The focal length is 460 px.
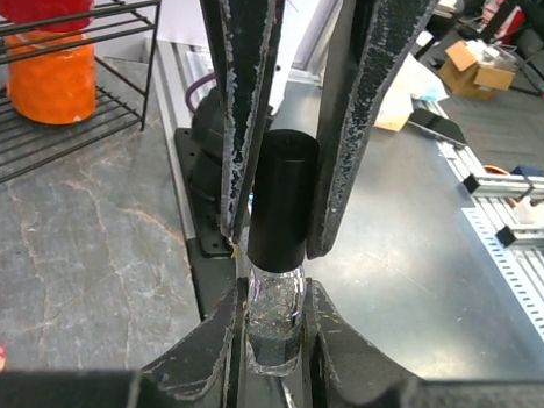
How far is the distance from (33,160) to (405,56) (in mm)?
502

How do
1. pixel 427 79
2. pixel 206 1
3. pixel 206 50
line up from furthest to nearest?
1. pixel 427 79
2. pixel 206 50
3. pixel 206 1

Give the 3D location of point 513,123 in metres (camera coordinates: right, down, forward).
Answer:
(1.606, -0.534, 3.015)

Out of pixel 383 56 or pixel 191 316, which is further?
pixel 191 316

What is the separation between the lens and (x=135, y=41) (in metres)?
0.691

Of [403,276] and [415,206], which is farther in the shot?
[415,206]

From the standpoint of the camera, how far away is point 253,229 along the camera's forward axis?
11.6 centimetres

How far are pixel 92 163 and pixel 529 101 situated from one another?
3.671 meters

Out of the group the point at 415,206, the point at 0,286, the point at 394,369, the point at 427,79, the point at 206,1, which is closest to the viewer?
the point at 394,369

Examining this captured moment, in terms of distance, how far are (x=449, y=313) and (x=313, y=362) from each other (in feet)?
1.711

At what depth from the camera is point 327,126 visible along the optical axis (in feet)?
0.342

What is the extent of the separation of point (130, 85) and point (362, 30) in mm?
578

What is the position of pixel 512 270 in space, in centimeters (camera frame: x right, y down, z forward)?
(36.9, 10.2, 68.3)

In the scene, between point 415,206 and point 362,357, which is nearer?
point 362,357

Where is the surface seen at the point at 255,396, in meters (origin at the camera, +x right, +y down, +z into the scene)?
(-0.016, 0.181, 0.416)

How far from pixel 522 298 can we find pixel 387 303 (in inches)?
9.78

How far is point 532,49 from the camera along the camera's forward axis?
151.13 inches

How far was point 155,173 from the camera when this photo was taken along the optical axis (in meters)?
0.555

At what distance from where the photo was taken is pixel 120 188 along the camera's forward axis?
1.709ft

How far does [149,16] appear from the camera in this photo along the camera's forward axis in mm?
615

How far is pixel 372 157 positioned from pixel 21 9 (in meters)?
0.513

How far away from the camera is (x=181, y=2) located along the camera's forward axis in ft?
2.304

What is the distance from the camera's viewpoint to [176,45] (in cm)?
74.8
